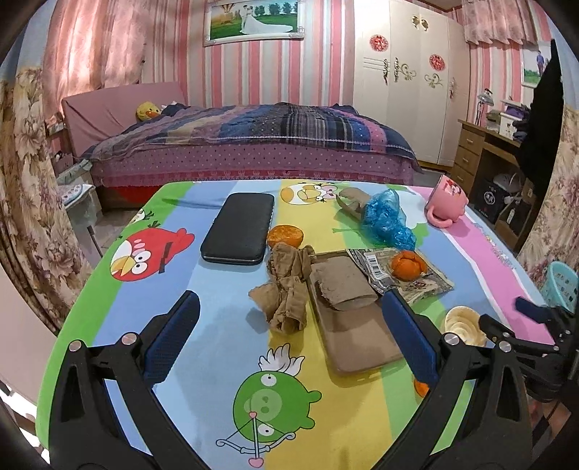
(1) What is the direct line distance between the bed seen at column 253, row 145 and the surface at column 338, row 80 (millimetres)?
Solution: Approximately 2198 mm.
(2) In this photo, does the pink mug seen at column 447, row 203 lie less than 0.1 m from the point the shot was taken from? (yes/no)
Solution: No.
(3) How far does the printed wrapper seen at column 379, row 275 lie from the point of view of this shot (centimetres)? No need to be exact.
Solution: It's about 23 cm away.
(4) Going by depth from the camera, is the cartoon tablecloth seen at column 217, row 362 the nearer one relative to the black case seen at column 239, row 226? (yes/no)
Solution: Yes.
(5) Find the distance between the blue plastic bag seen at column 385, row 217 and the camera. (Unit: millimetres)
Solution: Close to 285 mm.
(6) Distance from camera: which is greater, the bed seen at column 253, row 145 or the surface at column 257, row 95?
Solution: The surface at column 257, row 95 sits farther back.
